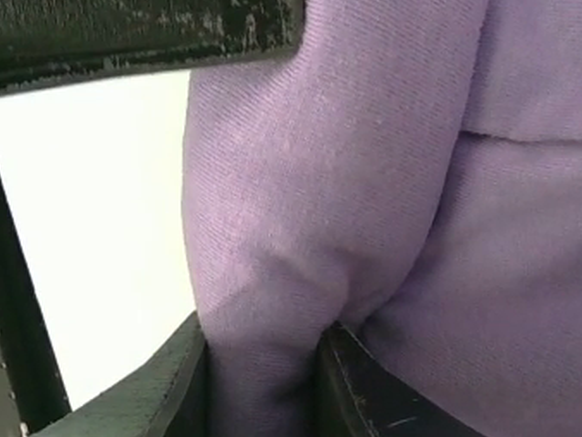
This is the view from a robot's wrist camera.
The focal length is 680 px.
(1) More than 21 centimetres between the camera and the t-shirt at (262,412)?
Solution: no
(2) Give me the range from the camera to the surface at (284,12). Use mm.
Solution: It's 107 millimetres away.
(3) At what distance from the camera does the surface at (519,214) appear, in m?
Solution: 0.12 metres or so.
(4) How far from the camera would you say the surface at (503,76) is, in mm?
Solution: About 120 millimetres.
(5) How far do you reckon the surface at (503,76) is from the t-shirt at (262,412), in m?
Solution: roughly 0.07 metres
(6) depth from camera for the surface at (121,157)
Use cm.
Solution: I'd estimate 22 centimetres.
